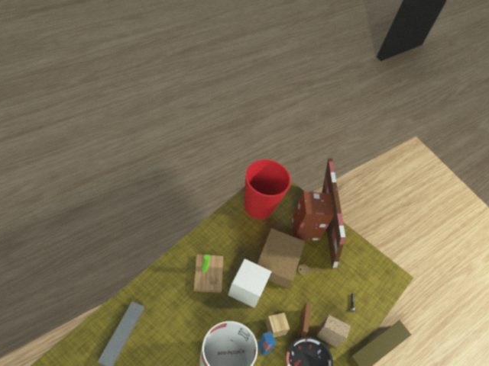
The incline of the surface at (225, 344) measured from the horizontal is 1°.
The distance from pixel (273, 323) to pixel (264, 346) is 45 millimeters.
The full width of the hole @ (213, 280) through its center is 17 millimeters.
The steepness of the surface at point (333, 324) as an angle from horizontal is 0°.
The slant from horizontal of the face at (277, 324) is 0°.
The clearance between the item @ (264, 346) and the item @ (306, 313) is 57 millimeters.
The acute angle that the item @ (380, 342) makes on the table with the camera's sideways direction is 34°.
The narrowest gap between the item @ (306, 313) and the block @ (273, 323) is 22 millimeters.
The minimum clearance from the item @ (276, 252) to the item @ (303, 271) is 5 millimeters.
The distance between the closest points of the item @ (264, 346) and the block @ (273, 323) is 11 millimeters.
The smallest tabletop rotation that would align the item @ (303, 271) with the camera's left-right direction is 10°.
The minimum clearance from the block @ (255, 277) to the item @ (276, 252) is 5 millimeters.
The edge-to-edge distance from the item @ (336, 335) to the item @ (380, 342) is 26 millimeters.
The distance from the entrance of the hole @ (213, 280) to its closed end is 5 millimeters.
